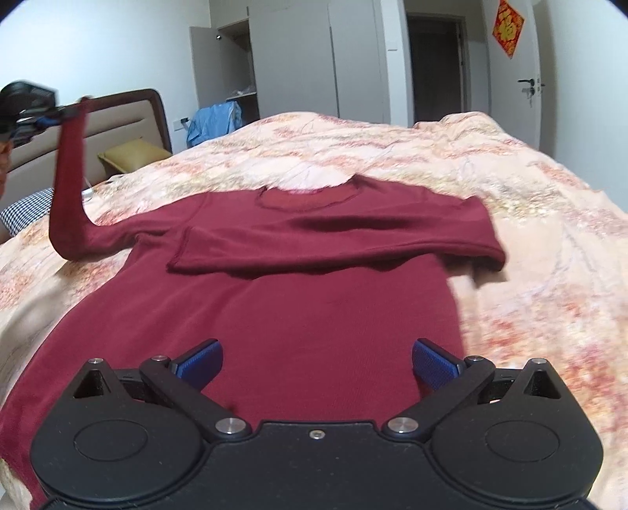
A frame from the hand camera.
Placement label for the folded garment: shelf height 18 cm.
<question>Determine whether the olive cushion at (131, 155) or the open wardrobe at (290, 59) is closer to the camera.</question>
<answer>olive cushion</answer>
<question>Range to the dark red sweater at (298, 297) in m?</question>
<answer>0.24</answer>
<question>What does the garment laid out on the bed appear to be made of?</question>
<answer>The garment appears to be made of a soft knit fabric.</answer>
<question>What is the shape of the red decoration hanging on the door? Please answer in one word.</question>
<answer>Diamond</answer>
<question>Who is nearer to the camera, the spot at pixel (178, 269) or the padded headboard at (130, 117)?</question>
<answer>spot at pixel (178, 269)</answer>
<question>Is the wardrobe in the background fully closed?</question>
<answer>No, one of the wardrobe doors is standing open.</answer>
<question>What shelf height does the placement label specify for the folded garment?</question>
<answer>The placement label specifies a shelf height of 18 cm.</answer>
